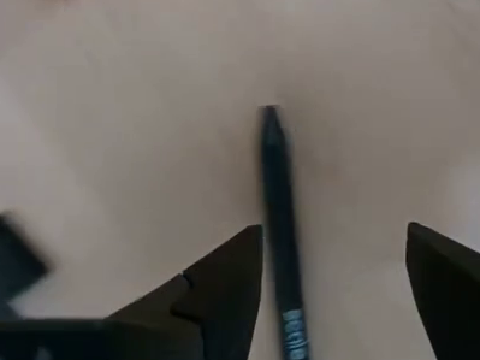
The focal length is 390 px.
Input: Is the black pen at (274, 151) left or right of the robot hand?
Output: left
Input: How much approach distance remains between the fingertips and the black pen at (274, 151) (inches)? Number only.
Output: 0.7
